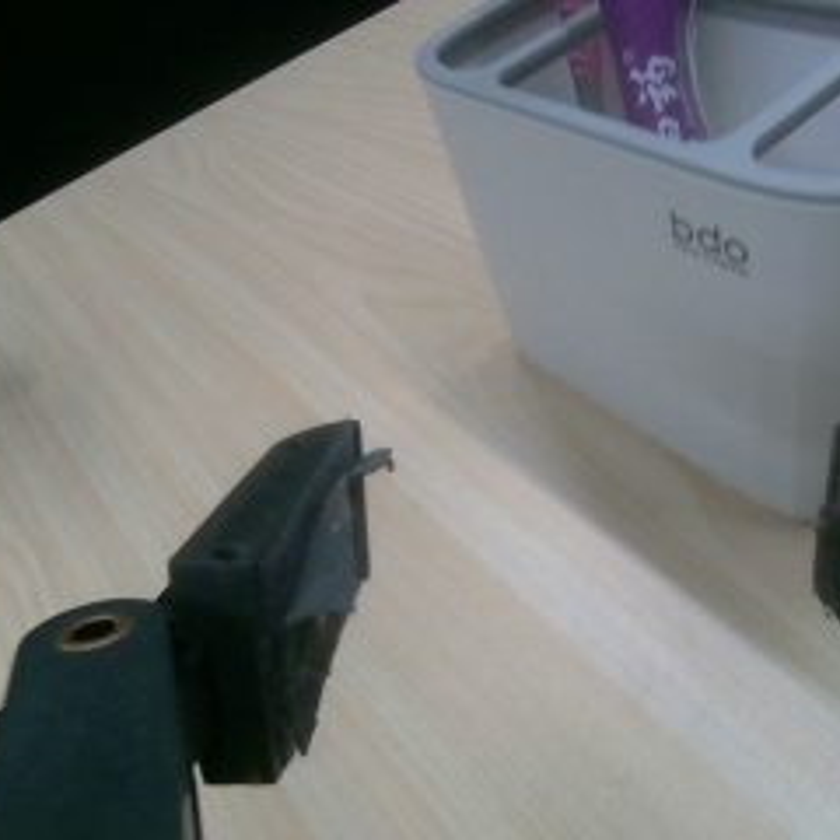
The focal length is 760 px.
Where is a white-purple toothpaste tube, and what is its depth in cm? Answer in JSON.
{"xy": [656, 61], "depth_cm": 19.2}
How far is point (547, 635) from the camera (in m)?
0.213
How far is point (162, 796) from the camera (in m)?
0.047
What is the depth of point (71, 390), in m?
0.337
